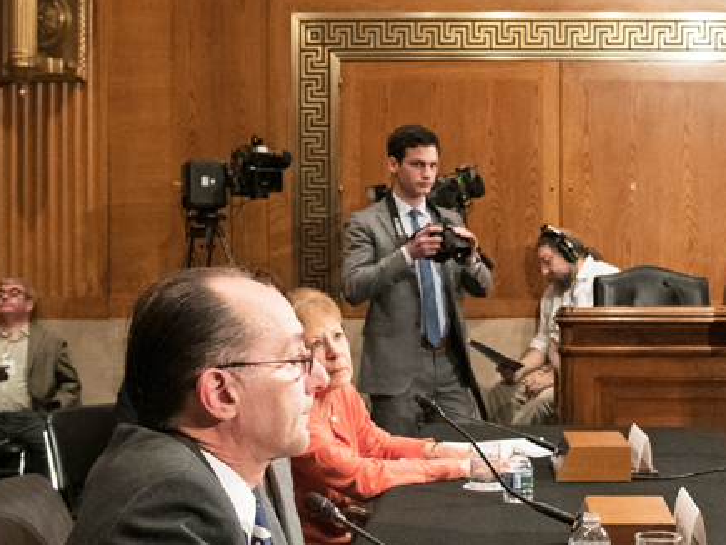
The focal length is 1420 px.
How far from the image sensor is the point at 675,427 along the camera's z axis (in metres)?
4.60

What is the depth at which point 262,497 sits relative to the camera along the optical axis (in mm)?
2103

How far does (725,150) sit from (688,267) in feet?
2.06

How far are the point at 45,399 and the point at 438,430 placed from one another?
7.93 ft

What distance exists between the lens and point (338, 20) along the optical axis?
24.4ft

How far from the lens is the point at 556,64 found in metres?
7.34

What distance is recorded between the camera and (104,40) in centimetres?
757

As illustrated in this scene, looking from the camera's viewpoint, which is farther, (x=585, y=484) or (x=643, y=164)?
(x=643, y=164)

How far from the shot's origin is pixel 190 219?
7.25 metres

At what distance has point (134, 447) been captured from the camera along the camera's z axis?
1.72 meters

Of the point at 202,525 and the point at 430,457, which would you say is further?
the point at 430,457

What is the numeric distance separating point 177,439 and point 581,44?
589 cm

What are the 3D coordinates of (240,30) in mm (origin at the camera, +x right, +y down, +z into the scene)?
(-614, -1227, 7508)

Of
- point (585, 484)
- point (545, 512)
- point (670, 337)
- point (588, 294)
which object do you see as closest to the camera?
point (545, 512)

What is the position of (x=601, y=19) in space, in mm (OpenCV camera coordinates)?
(1229, -1298, 7328)

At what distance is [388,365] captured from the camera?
219 inches

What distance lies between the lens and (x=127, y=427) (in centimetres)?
181

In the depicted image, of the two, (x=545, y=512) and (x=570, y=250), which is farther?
(x=570, y=250)

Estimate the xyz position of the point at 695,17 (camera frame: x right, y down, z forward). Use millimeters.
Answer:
(1706, -1310, 7281)

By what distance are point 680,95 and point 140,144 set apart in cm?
278

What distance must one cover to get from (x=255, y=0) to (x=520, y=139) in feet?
5.01

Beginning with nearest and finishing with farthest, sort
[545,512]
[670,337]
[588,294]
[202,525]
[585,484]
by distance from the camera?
[202,525], [545,512], [585,484], [670,337], [588,294]

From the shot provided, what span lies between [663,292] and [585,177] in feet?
3.28
